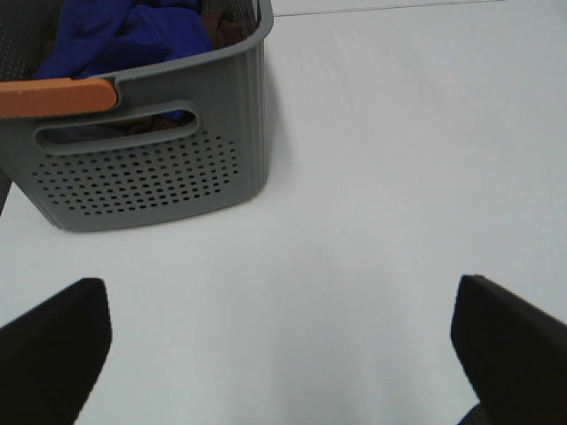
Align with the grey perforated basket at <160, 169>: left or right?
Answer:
left
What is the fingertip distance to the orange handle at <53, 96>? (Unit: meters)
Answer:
0.248 meters
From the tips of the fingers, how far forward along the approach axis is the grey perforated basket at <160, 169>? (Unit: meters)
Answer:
0.265 meters
